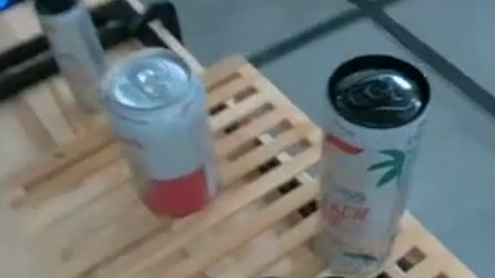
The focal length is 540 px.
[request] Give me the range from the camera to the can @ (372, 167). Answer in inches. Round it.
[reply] 11 in
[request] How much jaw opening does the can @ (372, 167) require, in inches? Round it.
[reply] 2 in
